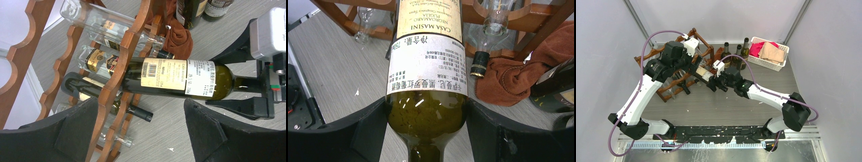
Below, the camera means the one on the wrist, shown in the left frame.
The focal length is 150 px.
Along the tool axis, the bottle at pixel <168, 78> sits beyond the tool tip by 84 mm.
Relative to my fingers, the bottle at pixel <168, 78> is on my right.
